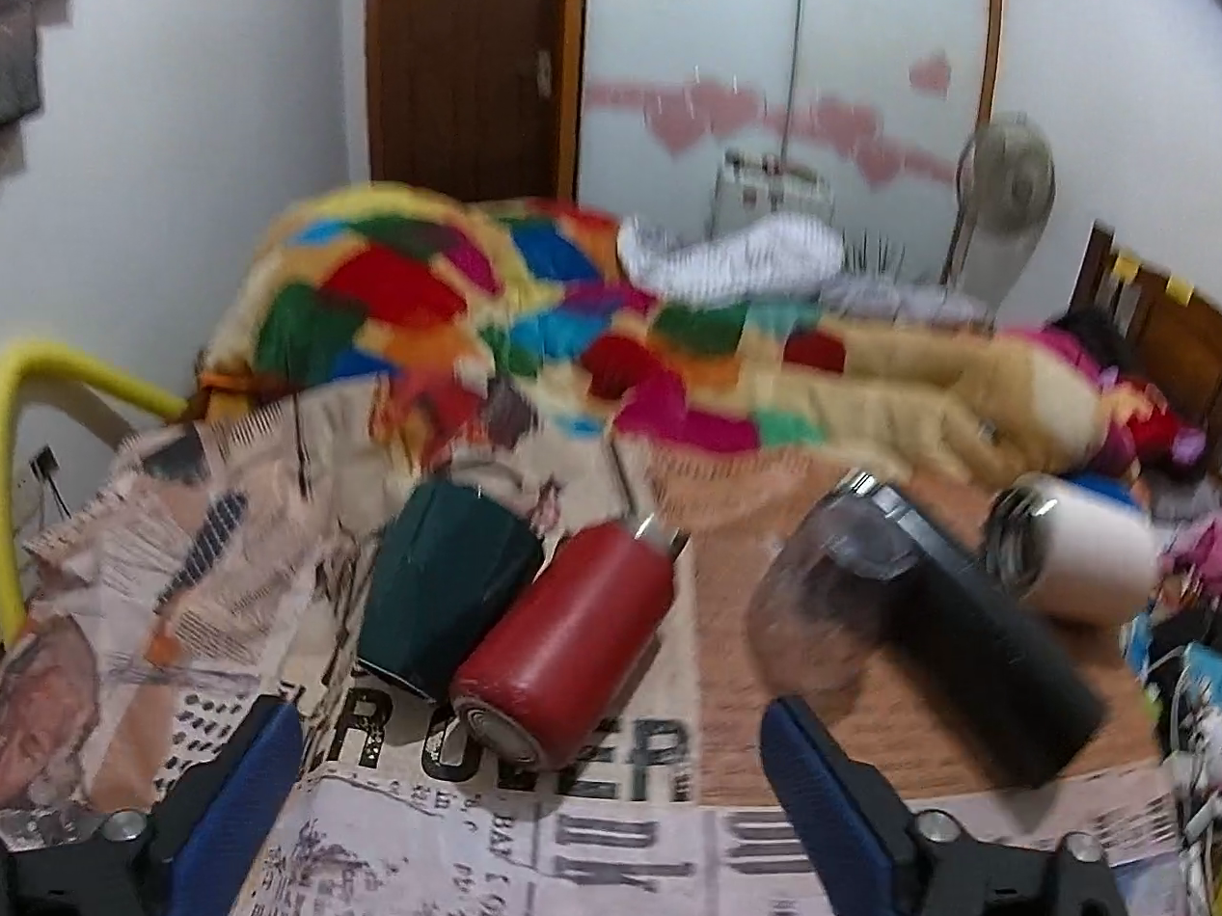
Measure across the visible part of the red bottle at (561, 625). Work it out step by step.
Real size ≈ 5.7 cm
Endpoints: (519, 598), (630, 670)
Size in the image = √((630 − 519)² + (670 − 598)²) = 132 px
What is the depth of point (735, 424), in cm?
59.5
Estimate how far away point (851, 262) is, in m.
1.784
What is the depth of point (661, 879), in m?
0.211
